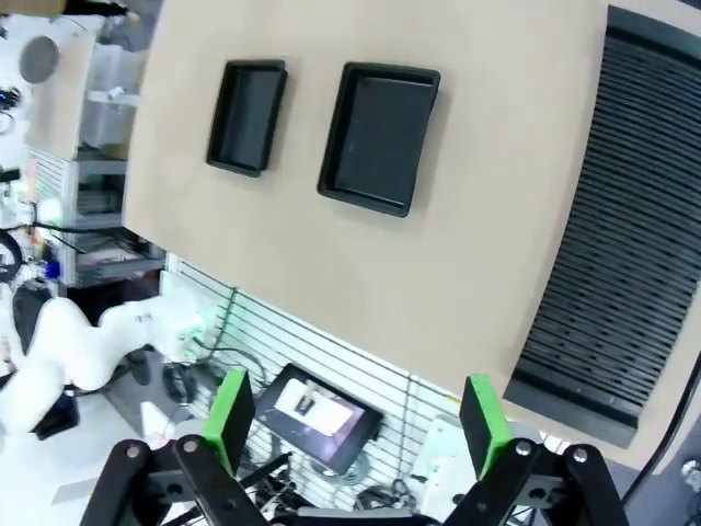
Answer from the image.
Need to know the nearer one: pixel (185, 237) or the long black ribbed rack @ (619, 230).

the long black ribbed rack @ (619, 230)

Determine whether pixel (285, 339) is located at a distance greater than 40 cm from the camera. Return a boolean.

true

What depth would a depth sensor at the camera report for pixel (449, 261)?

48.8 cm

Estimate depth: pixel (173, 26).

70.1 cm

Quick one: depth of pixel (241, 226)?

66.2 cm

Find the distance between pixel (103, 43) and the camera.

243.6 cm

